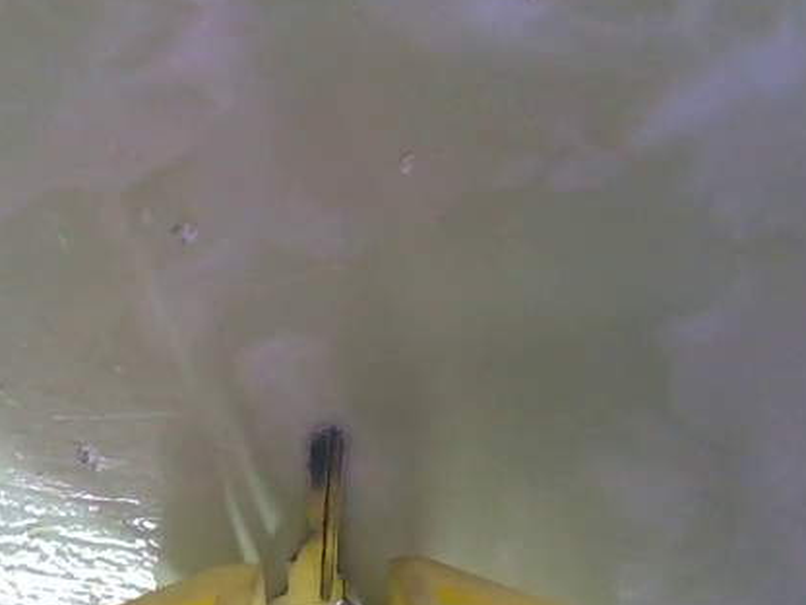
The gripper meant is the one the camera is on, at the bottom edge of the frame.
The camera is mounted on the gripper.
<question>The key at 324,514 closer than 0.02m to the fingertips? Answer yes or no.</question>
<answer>Yes.</answer>
